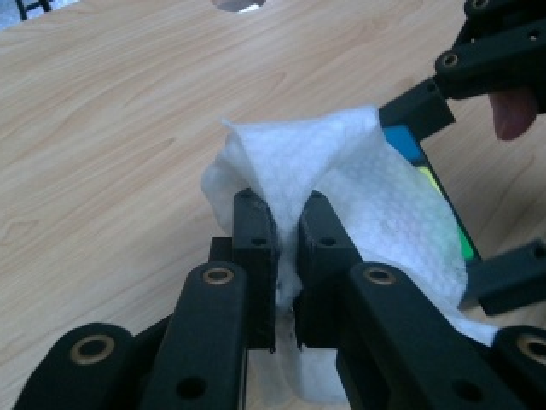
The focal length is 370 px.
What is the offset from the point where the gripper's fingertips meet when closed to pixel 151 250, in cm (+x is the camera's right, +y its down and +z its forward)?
(-6.4, 1.6, 7.5)

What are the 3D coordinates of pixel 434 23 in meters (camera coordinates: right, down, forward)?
(0.133, -0.151, 0.318)

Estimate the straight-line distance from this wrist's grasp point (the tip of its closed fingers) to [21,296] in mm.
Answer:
140

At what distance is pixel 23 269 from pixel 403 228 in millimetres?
181

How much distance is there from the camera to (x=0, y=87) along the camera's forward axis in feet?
0.809

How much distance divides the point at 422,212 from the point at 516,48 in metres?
0.069

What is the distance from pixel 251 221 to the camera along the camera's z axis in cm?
8.5

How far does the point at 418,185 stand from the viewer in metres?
0.100

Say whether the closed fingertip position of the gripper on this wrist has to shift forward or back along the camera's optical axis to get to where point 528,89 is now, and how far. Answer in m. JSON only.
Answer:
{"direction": "forward", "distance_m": 0.024}

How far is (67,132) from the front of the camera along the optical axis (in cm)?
22.8

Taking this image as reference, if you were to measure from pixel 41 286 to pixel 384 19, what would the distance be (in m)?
0.318

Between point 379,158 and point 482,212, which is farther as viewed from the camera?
point 482,212

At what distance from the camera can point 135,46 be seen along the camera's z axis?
27.9 centimetres

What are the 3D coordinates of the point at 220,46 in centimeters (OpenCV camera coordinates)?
(-4.1, -12.3, 28.5)

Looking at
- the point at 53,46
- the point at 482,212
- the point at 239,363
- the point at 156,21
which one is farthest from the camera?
the point at 156,21

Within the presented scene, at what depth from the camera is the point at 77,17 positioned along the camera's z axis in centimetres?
29.7

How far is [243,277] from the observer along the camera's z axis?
7.0 centimetres

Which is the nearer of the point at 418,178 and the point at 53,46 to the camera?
the point at 418,178

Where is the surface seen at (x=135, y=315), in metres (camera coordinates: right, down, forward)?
(-0.065, 0.052, 0.170)

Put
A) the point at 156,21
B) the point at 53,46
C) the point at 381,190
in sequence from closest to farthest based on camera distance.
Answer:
the point at 381,190, the point at 53,46, the point at 156,21

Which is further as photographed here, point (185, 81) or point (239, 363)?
point (185, 81)

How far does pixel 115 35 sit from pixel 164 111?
10.0cm

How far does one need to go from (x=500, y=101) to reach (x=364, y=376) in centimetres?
12.2

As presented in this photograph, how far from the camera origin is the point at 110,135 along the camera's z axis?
0.229 meters

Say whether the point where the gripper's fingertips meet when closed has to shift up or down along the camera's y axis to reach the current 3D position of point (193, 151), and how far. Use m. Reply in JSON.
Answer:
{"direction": "up", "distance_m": 0.041}

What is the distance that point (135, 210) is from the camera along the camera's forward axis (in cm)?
20.0

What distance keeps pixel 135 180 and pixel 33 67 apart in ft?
0.458
